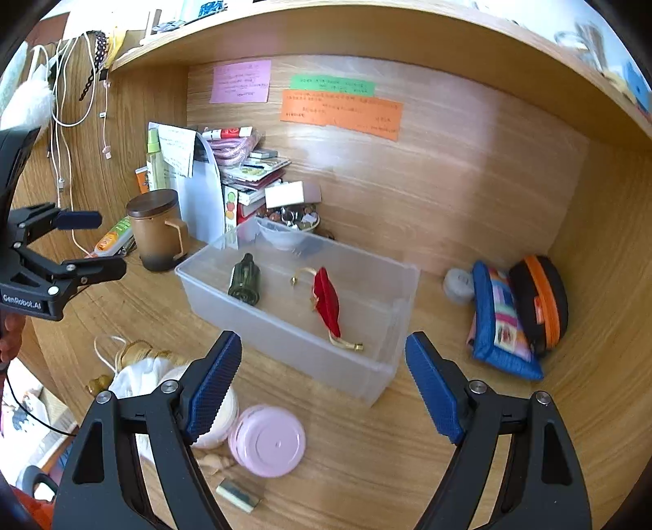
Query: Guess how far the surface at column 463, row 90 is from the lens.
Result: I'd estimate 25.0 cm.
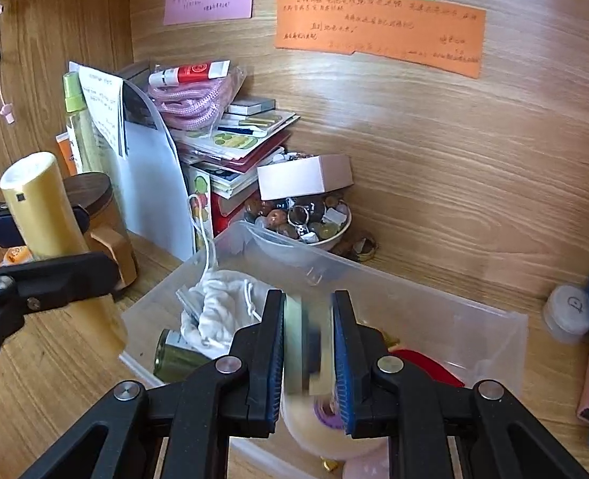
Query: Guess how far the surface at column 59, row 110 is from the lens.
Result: I'd estimate 33.6 cm.
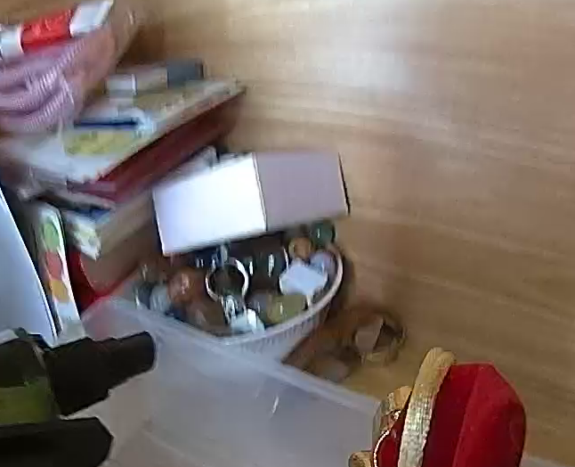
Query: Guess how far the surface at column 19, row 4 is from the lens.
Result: I'd estimate 38.8 cm.
